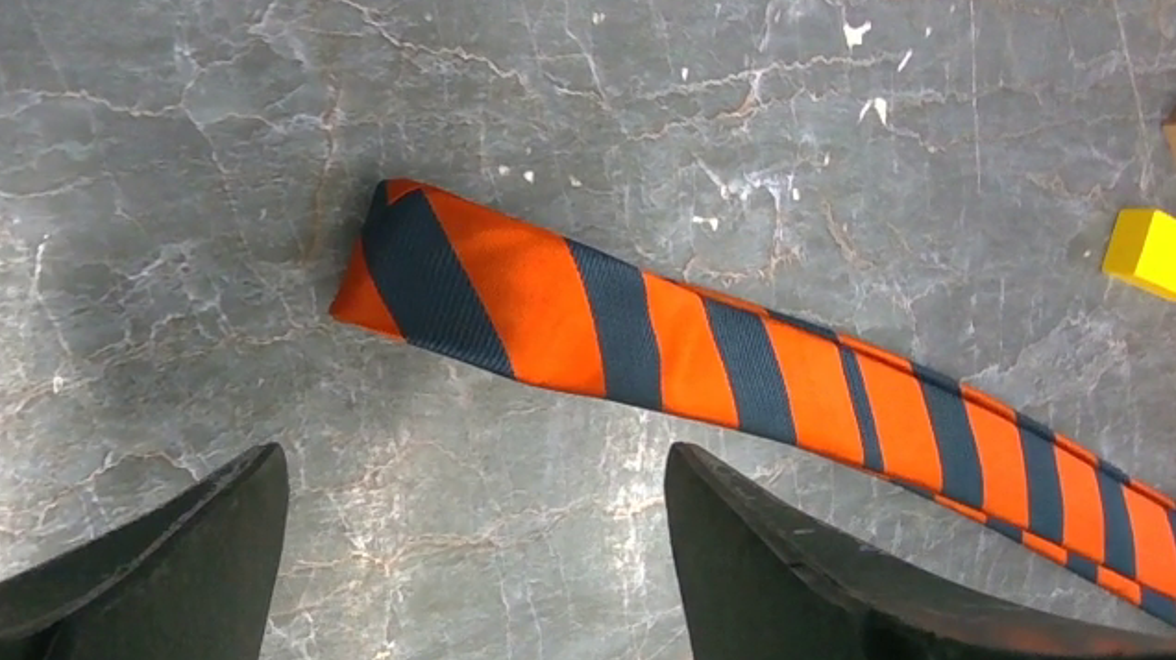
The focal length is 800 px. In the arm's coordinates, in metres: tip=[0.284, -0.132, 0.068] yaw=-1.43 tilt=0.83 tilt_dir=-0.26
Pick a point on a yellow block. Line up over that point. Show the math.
Yellow block: pixel (1162, 257)
Going straight down, the gripper lands at: (389, 408)
Gap right in the picture ≈ 0.298 m
Gap up in the picture ≈ 0.035 m
Picture right, in the arm's axes = (cos(yaw), sin(yaw)) = (cos(-1.43), sin(-1.43)) = (0.140, -0.990)
Picture up, in the arm's axes = (-sin(yaw), cos(yaw)) = (0.990, 0.140)
Move = gap right · picture right + gap up · picture up = 0.298 · (0.140, -0.990) + 0.035 · (0.990, 0.140) = (0.076, -0.290) m
New position = tip + move = (0.284, -0.132) + (0.076, -0.290) = (0.360, -0.422) m
Length of the move = √(0.076² + (-0.290)²) = 0.300 m
Lined up to begin with (within 0.02 m)? 0.300 ≥ 0.02, so no
